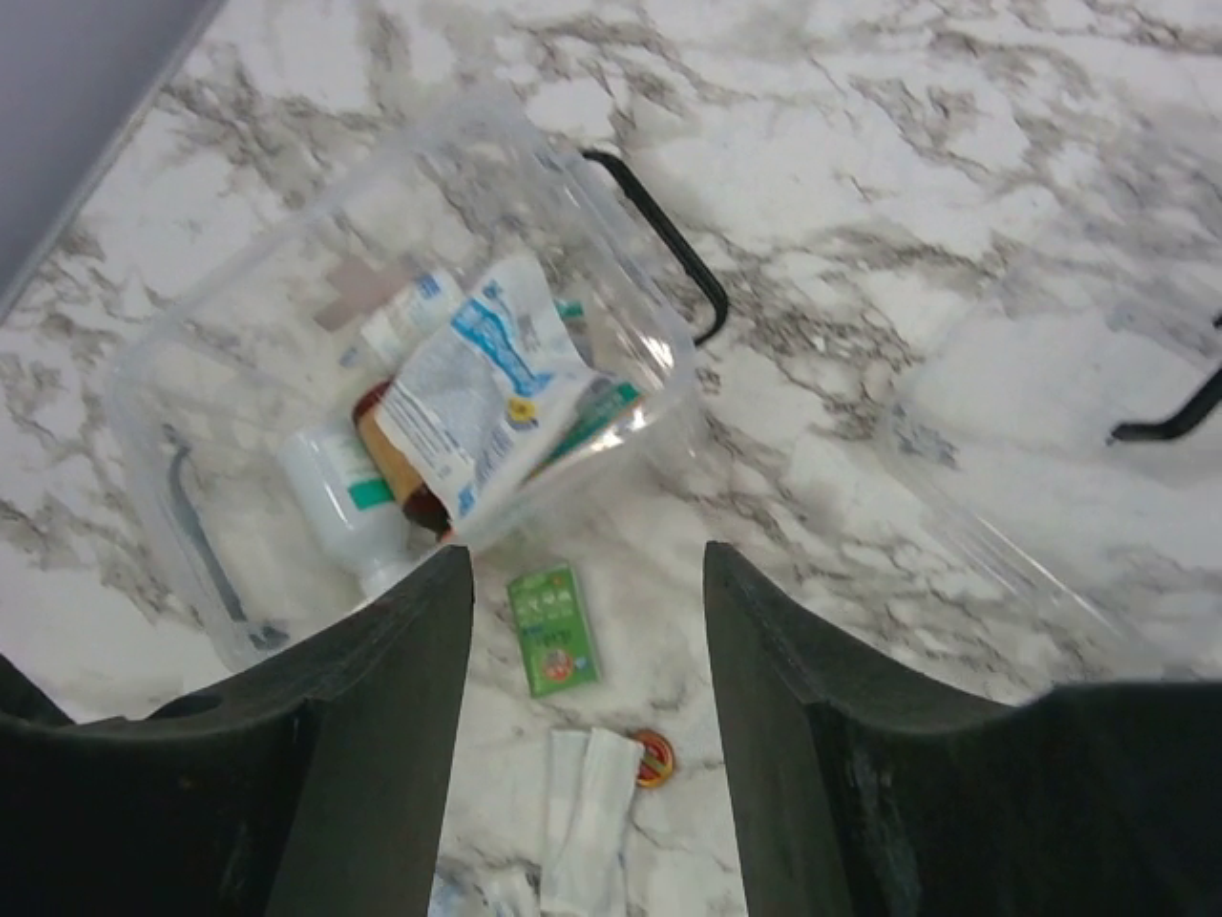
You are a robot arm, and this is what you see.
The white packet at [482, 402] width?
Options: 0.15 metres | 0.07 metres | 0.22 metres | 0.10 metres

0.10 metres

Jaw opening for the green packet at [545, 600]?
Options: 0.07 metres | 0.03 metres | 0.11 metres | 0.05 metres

0.03 metres

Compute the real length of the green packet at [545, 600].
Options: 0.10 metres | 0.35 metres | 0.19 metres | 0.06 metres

0.06 metres

